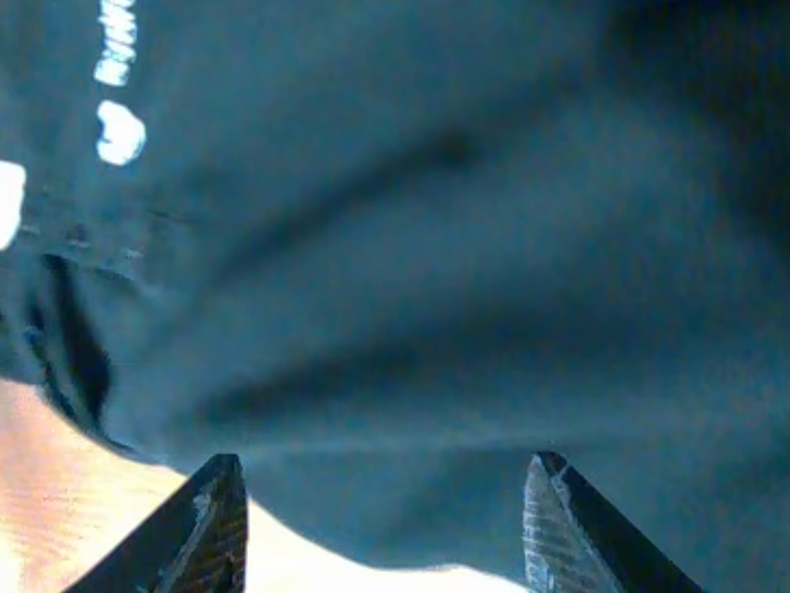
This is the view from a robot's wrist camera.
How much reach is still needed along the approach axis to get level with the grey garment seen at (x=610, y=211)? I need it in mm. 80
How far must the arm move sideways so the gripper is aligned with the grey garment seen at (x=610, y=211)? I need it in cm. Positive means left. -5.2
